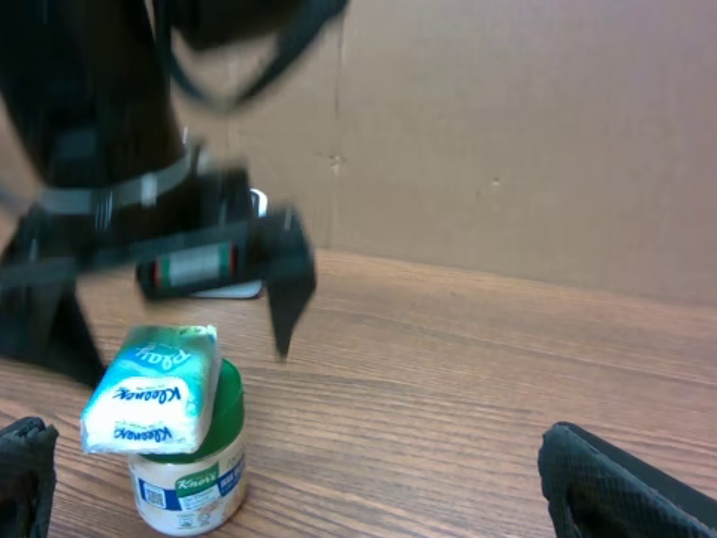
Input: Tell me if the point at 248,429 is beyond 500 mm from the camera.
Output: Nope.
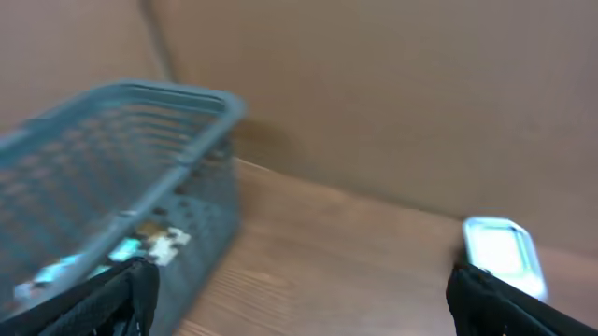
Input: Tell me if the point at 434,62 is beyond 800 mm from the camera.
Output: Nope.
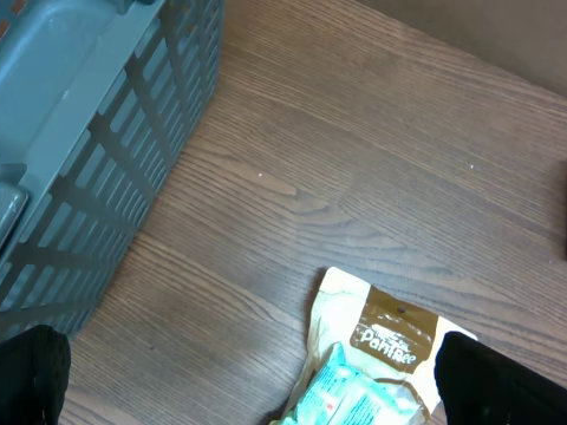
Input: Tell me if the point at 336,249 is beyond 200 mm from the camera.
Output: Yep.
